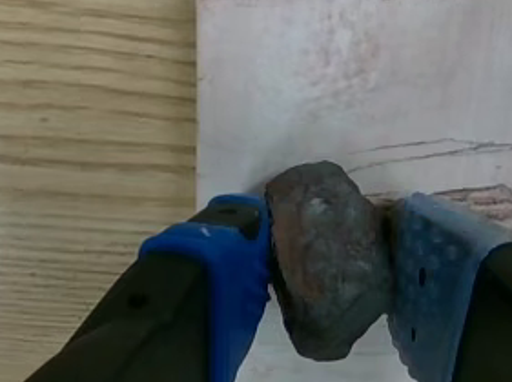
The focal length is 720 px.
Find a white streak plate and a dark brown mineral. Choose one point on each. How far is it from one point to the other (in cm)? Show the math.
White streak plate: at (441, 48), depth ≈ 9.9 cm
Dark brown mineral: at (319, 244), depth ≈ 11.7 cm
Difference in the image plane ≈ 3.2 cm
Depth difference = 11.7 − 9.9 = 1.8 cm
Straight-line distance = √(difference in the image plane² + depth difference²) = √(3.2² + 1.8²) = 3.7 cm
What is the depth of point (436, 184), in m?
0.107
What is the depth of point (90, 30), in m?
0.113
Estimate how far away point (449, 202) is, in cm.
10.8
